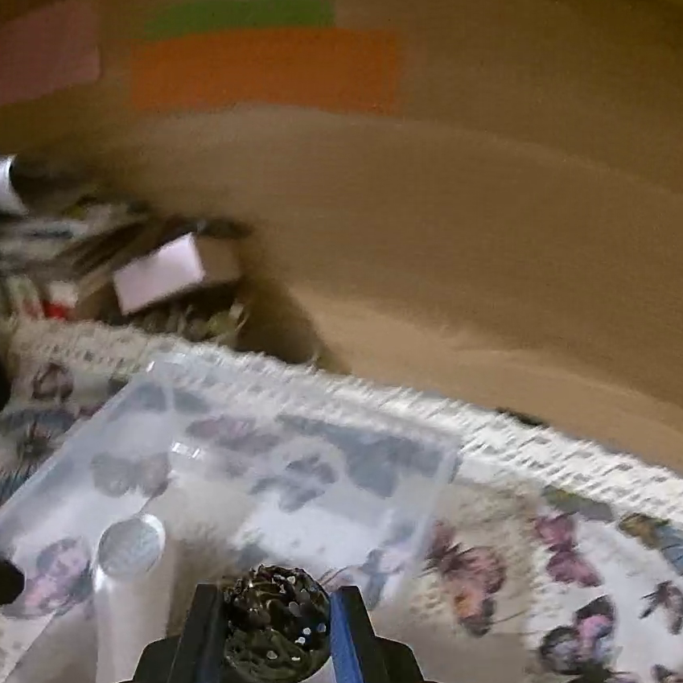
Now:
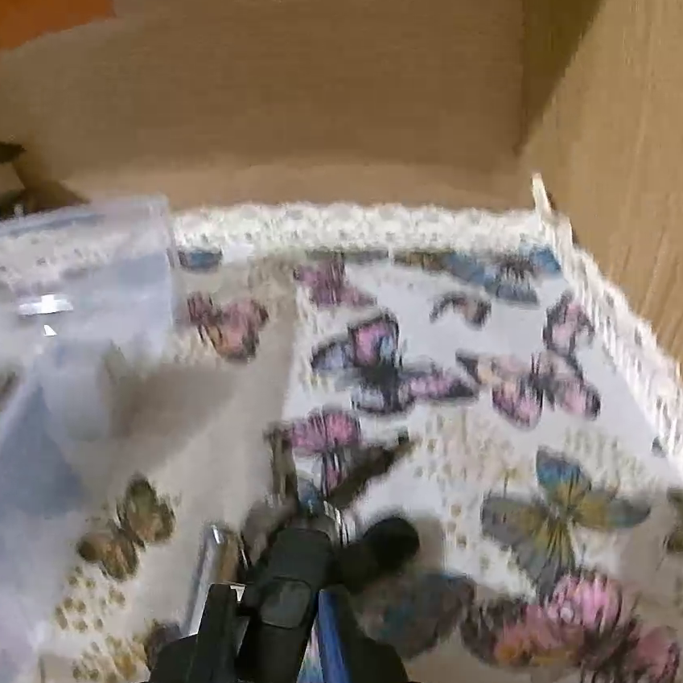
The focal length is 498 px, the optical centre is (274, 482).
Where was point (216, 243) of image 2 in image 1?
[454, 445]
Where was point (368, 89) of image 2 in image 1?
[635, 307]
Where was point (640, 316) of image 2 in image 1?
out of view
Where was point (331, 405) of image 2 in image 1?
out of view
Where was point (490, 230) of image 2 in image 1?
out of view
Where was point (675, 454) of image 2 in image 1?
out of view
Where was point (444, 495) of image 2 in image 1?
out of view
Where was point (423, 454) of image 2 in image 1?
out of view
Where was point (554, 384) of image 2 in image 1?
out of view
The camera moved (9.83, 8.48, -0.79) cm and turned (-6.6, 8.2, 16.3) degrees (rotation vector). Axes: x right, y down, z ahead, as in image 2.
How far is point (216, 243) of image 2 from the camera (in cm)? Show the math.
In image 1: (454, 445)
Lens distortion: too large to triangulate
Depth by eye: about 32.4 cm
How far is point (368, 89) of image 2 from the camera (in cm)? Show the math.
In image 1: (635, 307)
Lens distortion: too large to triangulate
Depth by eye: about 29.3 cm
